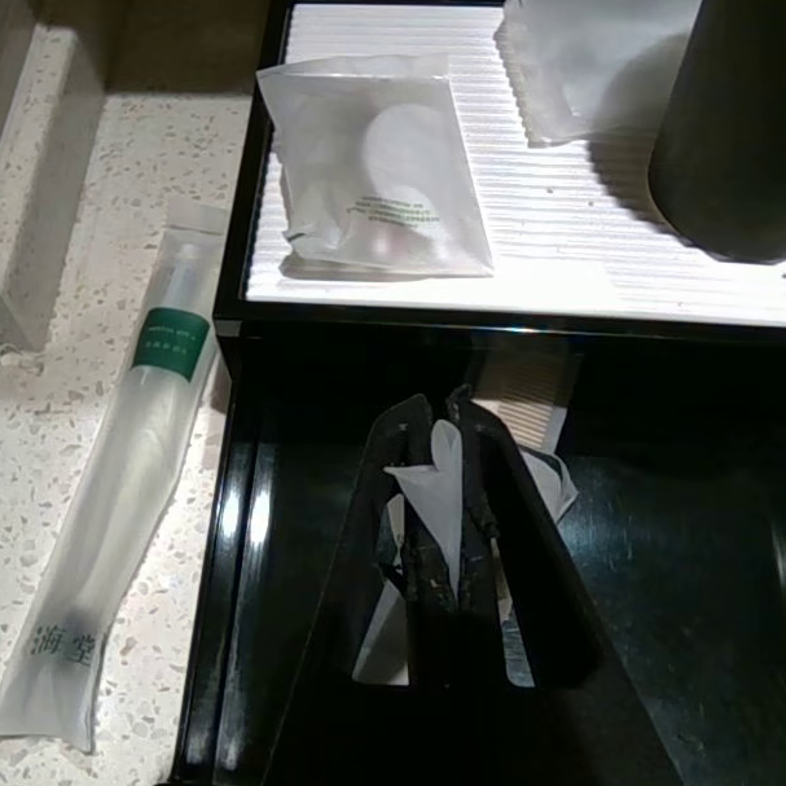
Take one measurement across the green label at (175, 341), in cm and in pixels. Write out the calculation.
Physical span ≈ 2.4 cm
Edge pixels: (139, 333), (200, 348)
Span in the image = sqrt((200 - 139)^2 + (348 - 333)^2) = 63 px
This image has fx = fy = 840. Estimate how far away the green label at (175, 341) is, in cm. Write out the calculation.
Depth = focal length * physical span / span in the image = 840 * 2.4 / 63 = 32.0 cm
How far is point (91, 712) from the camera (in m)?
0.261
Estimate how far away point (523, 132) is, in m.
0.293
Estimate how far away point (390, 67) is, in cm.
30.1
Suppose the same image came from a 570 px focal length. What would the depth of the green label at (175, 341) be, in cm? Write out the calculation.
Depth = focal length * physical span / span in the image = 570 * 2.4 / 63 = 21.7 cm
